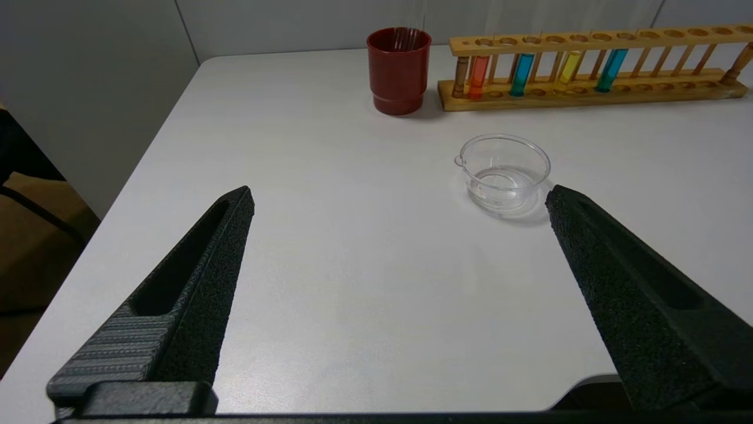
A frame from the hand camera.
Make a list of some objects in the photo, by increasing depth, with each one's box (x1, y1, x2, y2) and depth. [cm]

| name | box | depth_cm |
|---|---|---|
| clear glass bowl | [455, 134, 551, 211] | 41.9 |
| test tube | [595, 49, 628, 92] | 47.2 |
| dark red cup | [366, 28, 431, 115] | 47.5 |
| test tube | [555, 51, 582, 92] | 47.7 |
| test tube | [509, 54, 534, 97] | 48.0 |
| test tube | [468, 56, 489, 98] | 48.2 |
| wooden test tube rack | [438, 25, 753, 111] | 55.0 |

